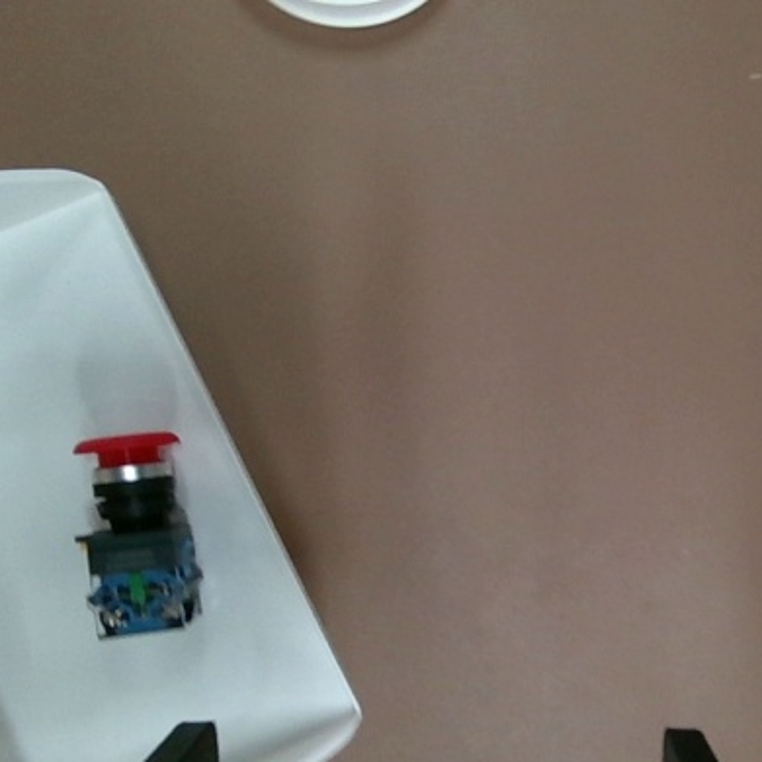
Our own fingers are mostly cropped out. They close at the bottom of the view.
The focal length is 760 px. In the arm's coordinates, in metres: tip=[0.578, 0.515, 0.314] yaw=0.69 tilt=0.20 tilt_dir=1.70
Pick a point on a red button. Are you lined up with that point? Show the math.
Red button: pixel (129, 534)
Going straight down, the gripper lands at: (422, 595)
Error right in the image ≈ -0.119 m
Error up in the image ≈ 0.045 m
Image right, in the arm's axes = (cos(yaw), sin(yaw)) = (cos(0.69), sin(0.69)) = (0.771, 0.637)
Image up, in the arm's axes = (-sin(yaw), cos(yaw)) = (-0.637, 0.771)
Move = error right · image right + error up · image up = -0.119 · (0.771, 0.637) + 0.045 · (-0.637, 0.771) = (-0.120, -0.041) m
New position = tip + move = (0.578, 0.515) + (-0.120, -0.041) = (0.458, 0.474) m
Length of the move = √((-0.120)² + (-0.041)²) = 0.127 m
Lined up (within 0.02 m)? 0.127 ≥ 0.02, so no
